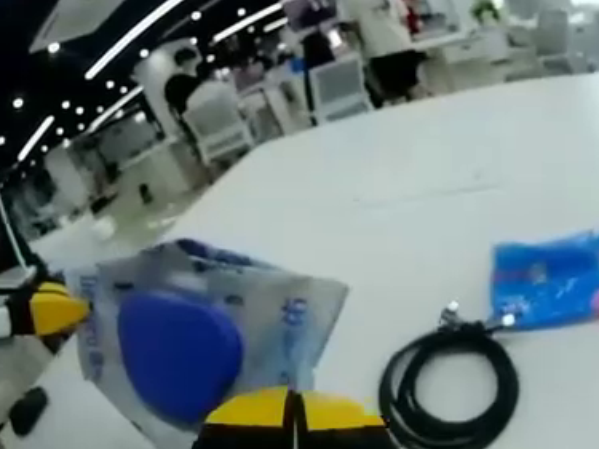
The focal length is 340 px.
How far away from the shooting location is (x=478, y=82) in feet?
7.68

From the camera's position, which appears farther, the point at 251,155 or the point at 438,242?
the point at 251,155

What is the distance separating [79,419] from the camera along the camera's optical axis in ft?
1.05

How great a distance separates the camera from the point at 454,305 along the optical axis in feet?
0.85

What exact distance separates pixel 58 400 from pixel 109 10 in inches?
145.65

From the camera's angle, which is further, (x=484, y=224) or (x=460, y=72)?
(x=460, y=72)

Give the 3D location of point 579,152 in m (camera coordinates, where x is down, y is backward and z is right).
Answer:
(-0.117, -0.381, 0.428)

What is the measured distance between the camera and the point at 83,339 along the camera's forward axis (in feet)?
0.69

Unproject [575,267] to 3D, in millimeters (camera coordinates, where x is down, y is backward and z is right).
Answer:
(33, -218, 237)

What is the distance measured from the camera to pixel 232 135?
293.3 cm

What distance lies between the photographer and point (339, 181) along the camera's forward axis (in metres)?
0.63

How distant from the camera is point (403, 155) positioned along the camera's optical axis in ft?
2.02

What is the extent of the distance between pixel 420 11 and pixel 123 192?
5.62 metres

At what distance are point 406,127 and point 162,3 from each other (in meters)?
4.29

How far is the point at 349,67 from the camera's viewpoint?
2.30 m

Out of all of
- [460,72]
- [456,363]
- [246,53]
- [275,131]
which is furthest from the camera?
[275,131]

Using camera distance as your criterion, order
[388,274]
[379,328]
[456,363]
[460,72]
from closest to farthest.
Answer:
[456,363]
[379,328]
[388,274]
[460,72]

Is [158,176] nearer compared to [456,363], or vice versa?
[456,363]

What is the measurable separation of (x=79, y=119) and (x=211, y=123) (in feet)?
10.15

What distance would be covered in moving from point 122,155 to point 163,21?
225.0cm

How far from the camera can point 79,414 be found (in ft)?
1.07

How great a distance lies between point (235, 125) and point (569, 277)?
2.95 metres

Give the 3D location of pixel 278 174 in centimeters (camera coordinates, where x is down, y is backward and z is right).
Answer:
(-12.1, -81.8, -5.0)
